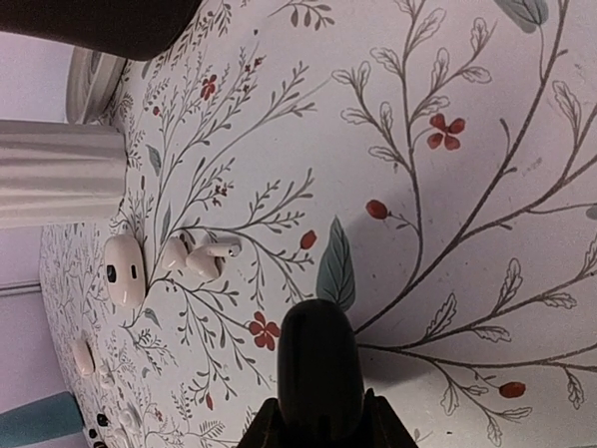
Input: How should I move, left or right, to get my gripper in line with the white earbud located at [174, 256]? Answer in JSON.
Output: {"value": "left"}
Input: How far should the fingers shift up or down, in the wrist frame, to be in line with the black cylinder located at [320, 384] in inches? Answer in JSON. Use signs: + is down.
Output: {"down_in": -0.7}
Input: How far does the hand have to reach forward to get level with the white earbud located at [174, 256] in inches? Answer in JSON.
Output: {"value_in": 3.4}
